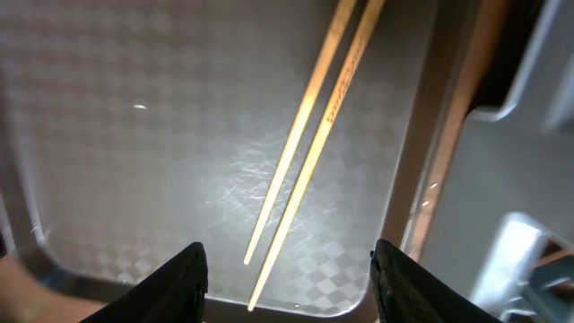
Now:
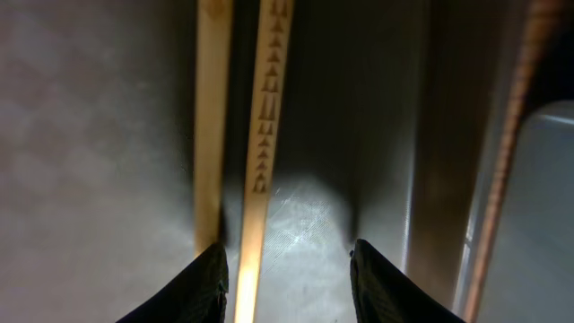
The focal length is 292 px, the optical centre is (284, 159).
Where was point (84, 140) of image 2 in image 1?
[248, 80]
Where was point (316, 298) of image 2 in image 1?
[336, 200]
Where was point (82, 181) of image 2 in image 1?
[237, 101]
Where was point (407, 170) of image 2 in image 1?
[402, 132]
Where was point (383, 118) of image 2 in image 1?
[395, 102]
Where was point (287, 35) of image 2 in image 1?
[360, 52]
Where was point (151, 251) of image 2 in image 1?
[256, 148]
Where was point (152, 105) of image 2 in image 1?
[287, 70]
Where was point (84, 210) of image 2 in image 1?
[231, 116]
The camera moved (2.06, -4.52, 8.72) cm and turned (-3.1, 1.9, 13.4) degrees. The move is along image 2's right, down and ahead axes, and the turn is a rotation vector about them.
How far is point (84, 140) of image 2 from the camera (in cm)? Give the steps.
Match in image 1: (248, 80)
Lens distortion: small
Without the rotation = (248, 80) rotated by (3.1, -1.9, -13.4) degrees = (218, 74)
Shift in x = 218 - 84 = 134 px
Pixels from centre = 218 - 284 = -66 px
Depth = (focal length * move right - pixels from centre * move ahead) / shift = (292 * 2.06 - (-66) * 8.72) / 134 = (601.52 - (-575.52)) / 134 = 1177.04 / 134 = 8.8 cm
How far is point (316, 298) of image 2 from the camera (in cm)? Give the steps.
Match in image 1: (336, 200)
Lens distortion: small
Without the rotation = (336, 200) rotated by (3.1, -1.9, -13.4) degrees = (332, 172)
Shift in y = 172 - 298 = -126 px
Pixels from centre = 172 - 159 = 13 px
Depth = (focal length * move down - pixels from centre * move ahead) / shift = (292 * (-4.52) - 13 * 8.72) / (-126) = (-1319.84 - 113.36) / (-126) = -1433.2 / (-126) = 11.4 cm
